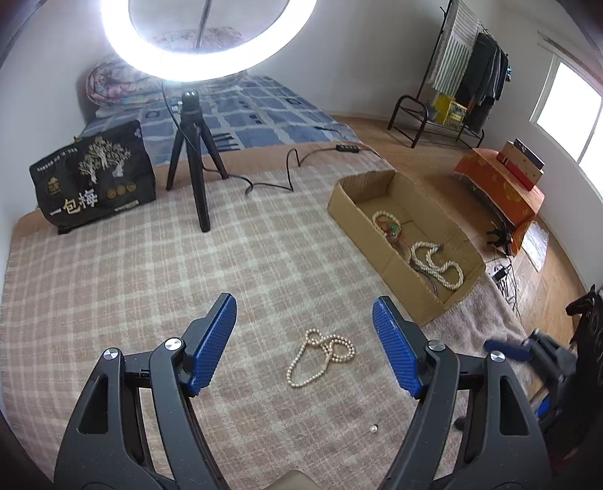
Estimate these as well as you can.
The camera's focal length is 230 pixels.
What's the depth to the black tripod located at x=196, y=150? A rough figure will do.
Approximately 28 centimeters
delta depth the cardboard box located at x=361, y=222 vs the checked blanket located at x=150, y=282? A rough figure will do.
Approximately 7 centimeters
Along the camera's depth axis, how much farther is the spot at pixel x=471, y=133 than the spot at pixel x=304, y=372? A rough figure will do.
Approximately 183 centimeters
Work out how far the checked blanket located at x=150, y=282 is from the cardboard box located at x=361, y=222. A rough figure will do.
Approximately 30 centimeters
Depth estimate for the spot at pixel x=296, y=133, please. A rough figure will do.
Approximately 63 centimeters
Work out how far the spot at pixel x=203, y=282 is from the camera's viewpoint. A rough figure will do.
Approximately 27 centimeters
